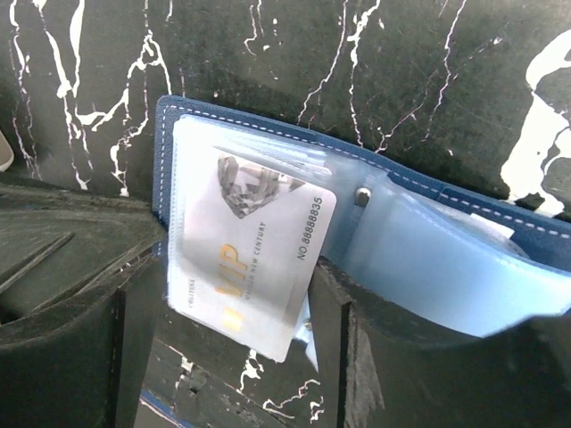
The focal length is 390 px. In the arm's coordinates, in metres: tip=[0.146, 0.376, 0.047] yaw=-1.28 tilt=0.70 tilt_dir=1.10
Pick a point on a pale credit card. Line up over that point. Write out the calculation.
Pale credit card: at (251, 216)
Going straight down, the gripper lands at: (234, 262)
Error right in the image ≈ 0.009 m
Error up in the image ≈ 0.021 m
Image right, in the arm's axes = (cos(yaw), sin(yaw)) = (cos(-1.28), sin(-1.28)) = (0.287, -0.958)
Image up, in the arm's axes = (-sin(yaw), cos(yaw)) = (0.958, 0.287)
Move = error right * image right + error up * image up = 0.009 * (0.287, -0.958) + 0.021 * (0.958, 0.287) = (0.023, -0.003) m
New position = tip + move = (0.146, 0.376) + (0.023, -0.003) = (0.169, 0.373) m
Distance to move = sqrt(0.023^2 + (-0.003)^2) = 0.023 m
Lined up already (within 0.02 m)? 0.023 >= 0.02, so no
